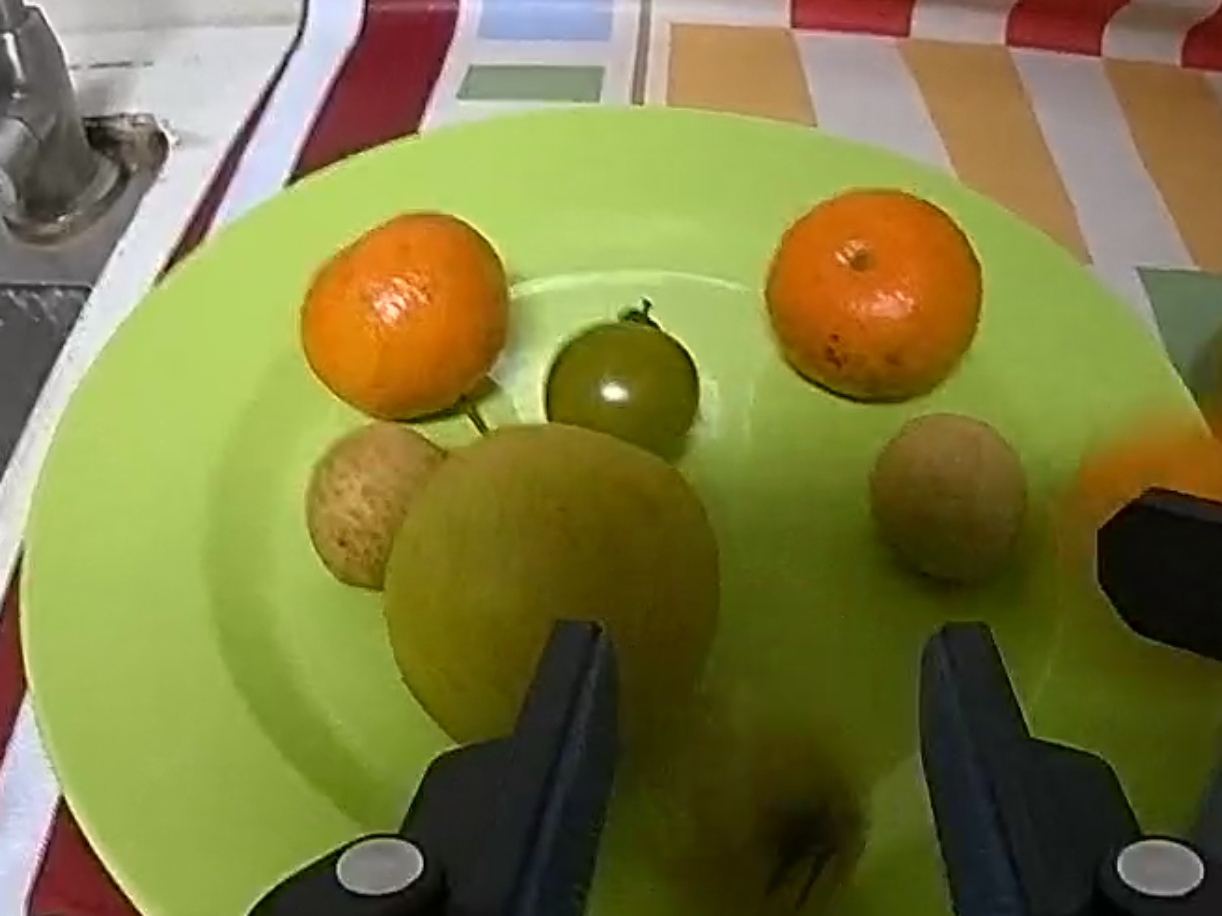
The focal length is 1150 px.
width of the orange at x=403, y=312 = 4.0 centimetres
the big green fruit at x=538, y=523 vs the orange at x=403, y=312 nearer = the big green fruit
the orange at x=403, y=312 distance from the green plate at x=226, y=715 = 7.7 centimetres
